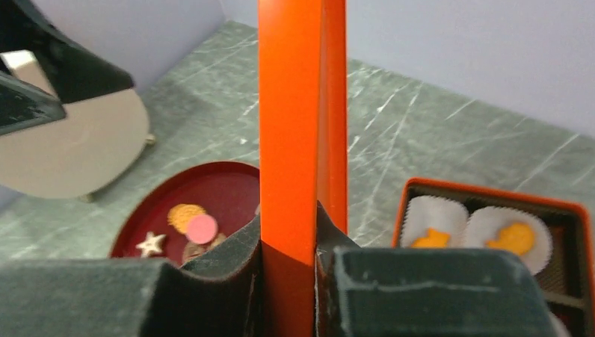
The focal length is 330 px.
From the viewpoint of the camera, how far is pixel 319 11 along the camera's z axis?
7.8cm

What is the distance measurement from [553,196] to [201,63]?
2.369 ft

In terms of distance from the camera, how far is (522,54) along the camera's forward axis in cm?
43.1

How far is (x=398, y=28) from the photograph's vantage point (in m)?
0.531

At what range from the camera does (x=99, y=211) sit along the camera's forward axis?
1.940 ft

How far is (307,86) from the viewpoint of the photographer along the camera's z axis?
8.1cm

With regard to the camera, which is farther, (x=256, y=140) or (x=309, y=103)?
(x=256, y=140)

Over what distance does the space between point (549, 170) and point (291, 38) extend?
0.500 metres

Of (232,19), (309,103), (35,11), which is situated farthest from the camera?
(232,19)

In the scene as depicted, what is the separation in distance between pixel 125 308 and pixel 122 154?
25.05 inches

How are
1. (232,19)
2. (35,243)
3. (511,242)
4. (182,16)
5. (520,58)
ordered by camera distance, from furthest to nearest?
1. (232,19)
2. (182,16)
3. (35,243)
4. (520,58)
5. (511,242)

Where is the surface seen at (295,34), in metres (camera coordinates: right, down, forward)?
(0.000, -0.033, 0.079)

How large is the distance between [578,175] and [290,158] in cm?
50.7

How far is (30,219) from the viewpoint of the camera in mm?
623

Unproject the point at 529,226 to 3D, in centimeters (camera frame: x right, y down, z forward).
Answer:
(28.3, 7.1, 38.2)

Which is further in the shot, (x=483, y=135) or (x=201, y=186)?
(x=201, y=186)

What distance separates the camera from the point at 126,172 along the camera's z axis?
628mm

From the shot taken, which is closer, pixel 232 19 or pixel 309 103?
pixel 309 103

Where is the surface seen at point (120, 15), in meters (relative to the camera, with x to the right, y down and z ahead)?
(-0.363, -0.315, 0.670)

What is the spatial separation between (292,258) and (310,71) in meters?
0.050

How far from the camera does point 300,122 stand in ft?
0.272

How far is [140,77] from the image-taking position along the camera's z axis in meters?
0.759

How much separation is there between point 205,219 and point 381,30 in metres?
0.433
